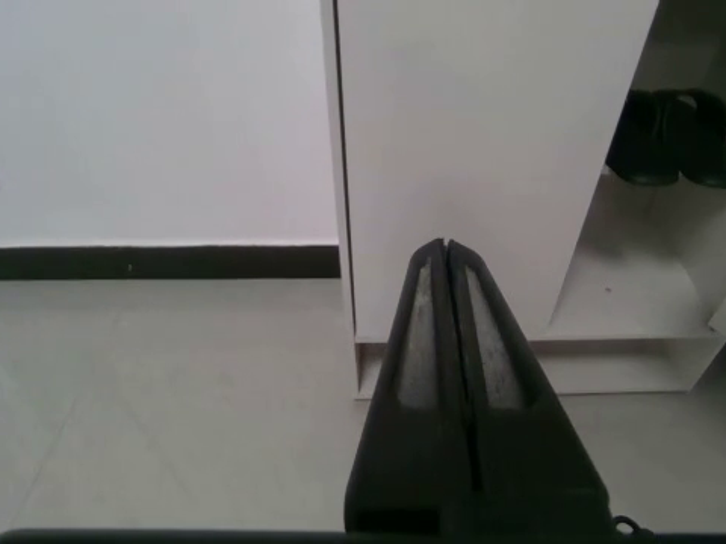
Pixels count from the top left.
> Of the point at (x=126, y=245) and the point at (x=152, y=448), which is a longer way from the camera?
point at (x=126, y=245)
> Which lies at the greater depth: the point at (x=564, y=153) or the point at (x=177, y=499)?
point at (x=177, y=499)
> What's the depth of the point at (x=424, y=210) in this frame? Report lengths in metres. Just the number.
0.453
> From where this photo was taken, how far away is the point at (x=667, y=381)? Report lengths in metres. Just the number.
0.675
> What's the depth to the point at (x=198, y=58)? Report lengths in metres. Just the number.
0.626
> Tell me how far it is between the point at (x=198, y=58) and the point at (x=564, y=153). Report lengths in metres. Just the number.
0.458
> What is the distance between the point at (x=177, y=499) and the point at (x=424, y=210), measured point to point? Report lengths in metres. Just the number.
0.461
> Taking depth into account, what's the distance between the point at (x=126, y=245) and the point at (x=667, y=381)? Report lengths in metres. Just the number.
0.853
